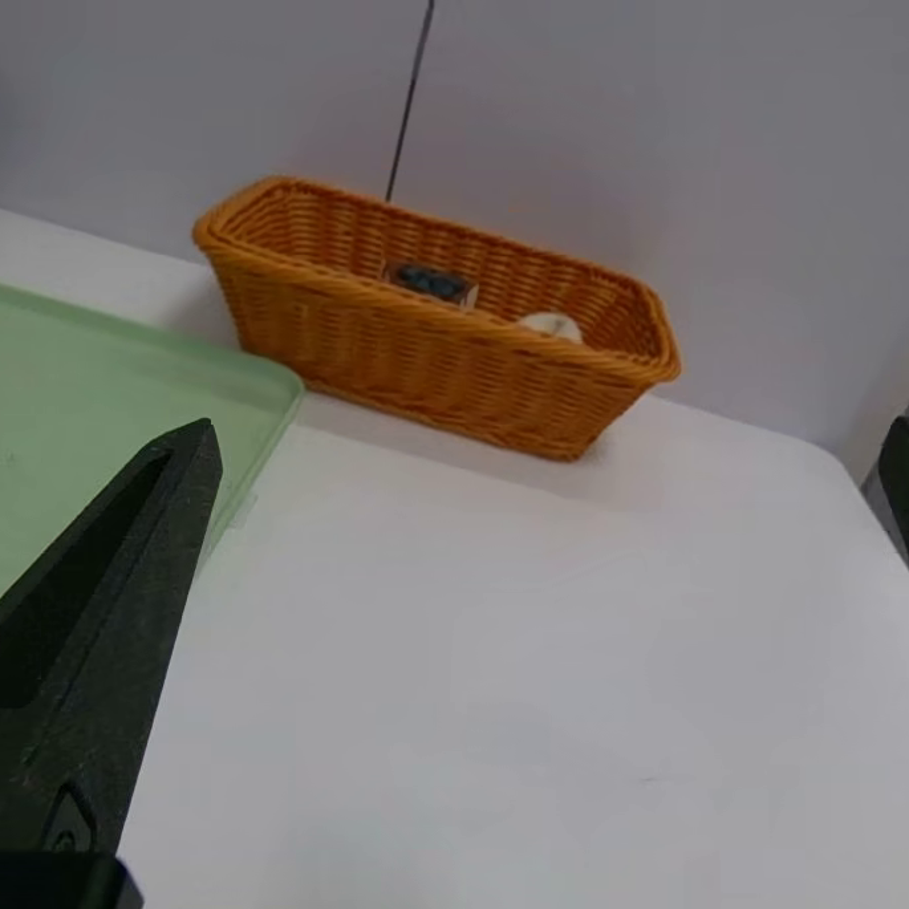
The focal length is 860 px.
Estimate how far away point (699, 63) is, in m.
0.567
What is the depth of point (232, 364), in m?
0.520
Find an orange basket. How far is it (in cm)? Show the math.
Position in the image: (445, 366)
Opposite edges: (205, 253), (651, 386)
Apparent size = √((651 − 205)² + (386 − 253)²) = 465 px
Physical size ≈ 25.3 cm
Depth = focal length × physical size ÷ apparent size = 860 × 25.3 ÷ 465 = 46.8 cm
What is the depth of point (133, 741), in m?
0.088
